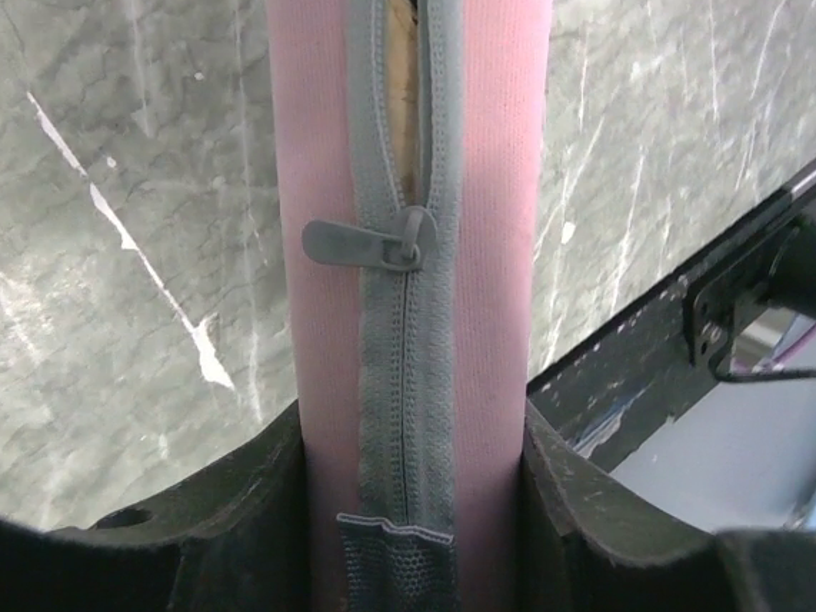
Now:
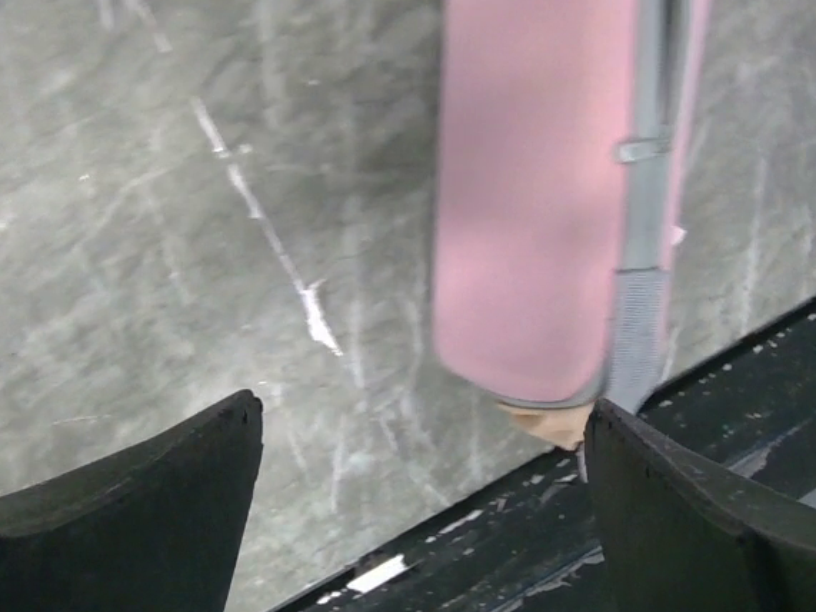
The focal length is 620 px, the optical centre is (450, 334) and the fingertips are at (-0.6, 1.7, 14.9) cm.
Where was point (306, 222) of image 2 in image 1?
[193, 249]
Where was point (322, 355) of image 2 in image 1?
[216, 395]
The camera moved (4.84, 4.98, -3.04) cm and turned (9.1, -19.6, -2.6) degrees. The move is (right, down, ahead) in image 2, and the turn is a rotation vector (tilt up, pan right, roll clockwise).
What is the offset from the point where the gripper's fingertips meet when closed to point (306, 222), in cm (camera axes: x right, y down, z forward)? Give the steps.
Match in image 1: (193, 249)
Lens distortion: small
Without the rotation = (193, 249) rotated by (-9.1, 19.6, 2.6) degrees = (422, 346)
Parallax in y = 346 - 222 = 124 px
Pixels from centre = 346 - 334 = 12 px
Depth = (focal length * move down - pixels from centre * move ahead) / parallax = (620 * 4.98 - 12 * (-3.04)) / 124 = (3087.6 - (-36.48)) / 124 = 3124.08 / 124 = 25.2 cm
Right of the camera = (x - centre x) * depth / focal length = (306 - 450) * 25.2 / 620 = -5.9 cm
Down from the camera = (y - centre y) * depth / focal length = (222 - 334) * 25.2 / 620 = -4.6 cm
Offset = (right, down, depth) - fingertips = (-5.9, -4.6, 25.2) - (-0.6, 1.7, 14.9) = (-5.3, -6.3, 10.3) cm
Would the fingertips close on that exact spot? no
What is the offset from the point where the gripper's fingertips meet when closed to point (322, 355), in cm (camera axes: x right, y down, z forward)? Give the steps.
Match in image 1: (216, 395)
Lens distortion: small
Without the rotation = (216, 395) rotated by (-9.1, 19.6, 2.6) degrees = (431, 485)
Parallax in y = 485 - 355 = 130 px
Pixels from centre = 485 - 334 = 151 px
Depth = (focal length * move down - pixels from centre * move ahead) / parallax = (620 * 4.98 - 151 * (-3.04)) / 130 = (3087.6 - (-459.04)) / 130 = 3546.64 / 130 = 27.3 cm
Right of the camera = (x - centre x) * depth / focal length = (322 - 450) * 27.3 / 620 = -5.6 cm
Down from the camera = (y - centre y) * depth / focal length = (355 - 334) * 27.3 / 620 = 0.9 cm
Offset = (right, down, depth) - fingertips = (-5.6, 0.9, 27.3) - (-0.6, 1.7, 14.9) = (-5.0, -0.8, 12.4) cm
Would the fingertips close on that exact spot? no
